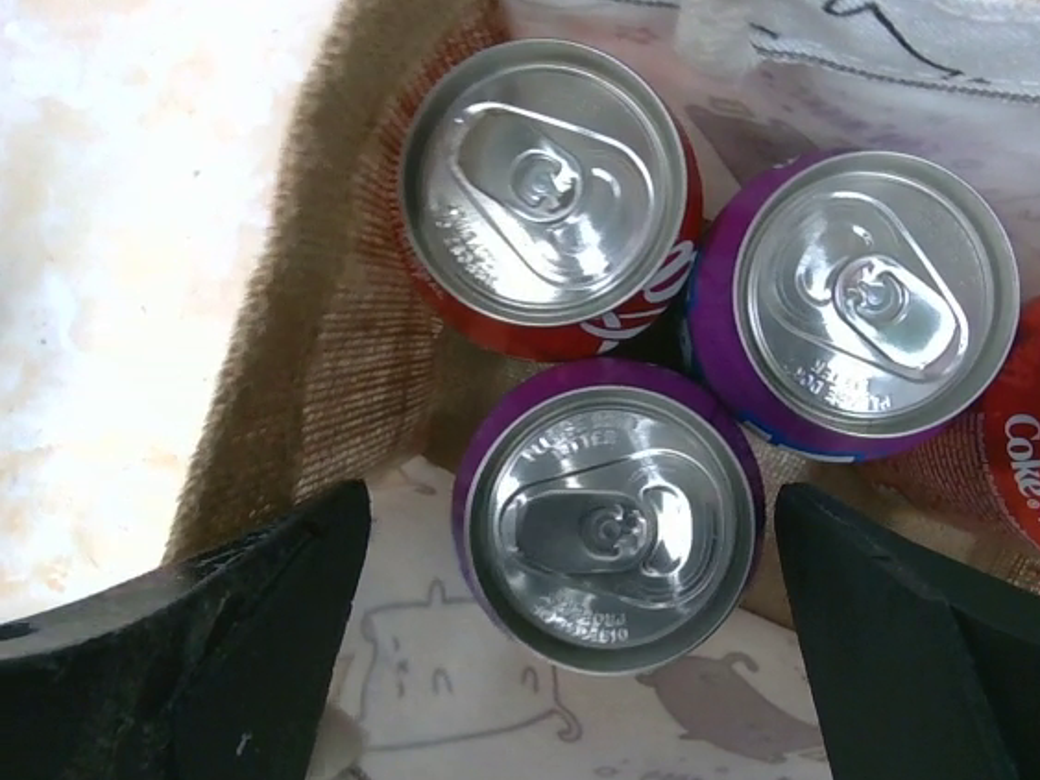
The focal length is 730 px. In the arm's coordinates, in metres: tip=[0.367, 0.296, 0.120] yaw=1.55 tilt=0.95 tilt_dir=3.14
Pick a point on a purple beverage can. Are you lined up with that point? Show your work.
Purple beverage can: pixel (610, 492)
Where the gripper would land if lowered straight down: (572, 496)
Gap right in the picture ≈ 0.007 m
Gap up in the picture ≈ 0.002 m
Picture right, in the arm's axes = (cos(yaw), sin(yaw)) = (cos(1.55), sin(1.55)) = (0.021, 1.000)
Picture up, in the arm's axes = (-sin(yaw), cos(yaw)) = (-1.000, 0.021)
Move = gap right · picture right + gap up · picture up = 0.007 · (0.021, 1.000) + 0.002 · (-1.000, 0.021) = (-0.002, 0.007) m
Goal = tip + move = (0.367, 0.296) + (-0.002, 0.007) = (0.365, 0.303) m
Distance to move = √((-0.002)² + 0.007²) = 0.007 m
Lined up (within 0.02 m)? 0.007 < 0.02, so yes
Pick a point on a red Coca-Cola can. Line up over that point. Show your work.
Red Coca-Cola can: pixel (551, 187)
Where the gripper would land if lowered straight down: (572, 496)
Gap right in the picture ≈ -0.004 m
Gap up in the picture ≈ 0.059 m
Picture right, in the arm's axes = (cos(yaw), sin(yaw)) = (cos(1.55), sin(1.55)) = (0.021, 1.000)
Picture up, in the arm's axes = (-sin(yaw), cos(yaw)) = (-1.000, 0.021)
Move = gap right · picture right + gap up · picture up = -0.004 · (0.021, 1.000) + 0.059 · (-1.000, 0.021) = (-0.059, -0.003) m
Goal = tip + move = (0.367, 0.296) + (-0.059, -0.003) = (0.308, 0.293) m
Distance to move = √((-0.059)² + (-0.003)²) = 0.059 m
Already lined up (within 0.02 m)? 0.059 ≥ 0.02, so no
